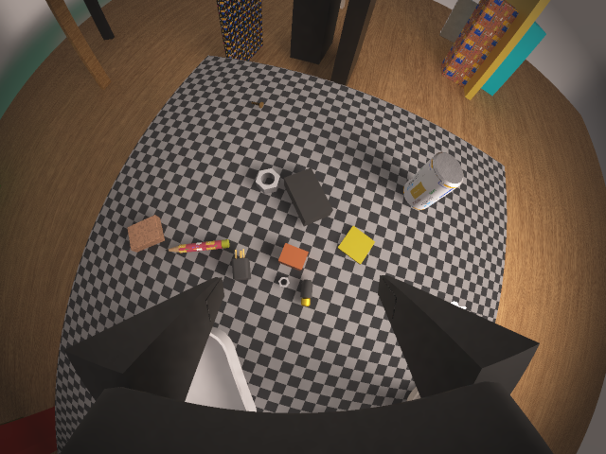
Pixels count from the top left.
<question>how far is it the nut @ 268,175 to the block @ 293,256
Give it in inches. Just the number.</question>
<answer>6.2</answer>
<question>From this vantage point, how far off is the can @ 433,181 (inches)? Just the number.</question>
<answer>14.1</answer>
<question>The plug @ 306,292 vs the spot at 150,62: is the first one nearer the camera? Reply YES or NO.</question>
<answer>YES</answer>
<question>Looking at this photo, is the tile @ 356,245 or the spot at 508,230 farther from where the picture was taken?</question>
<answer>spot at 508,230</answer>
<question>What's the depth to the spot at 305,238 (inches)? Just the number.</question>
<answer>16.6</answer>
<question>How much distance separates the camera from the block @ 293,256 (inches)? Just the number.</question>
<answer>15.1</answer>
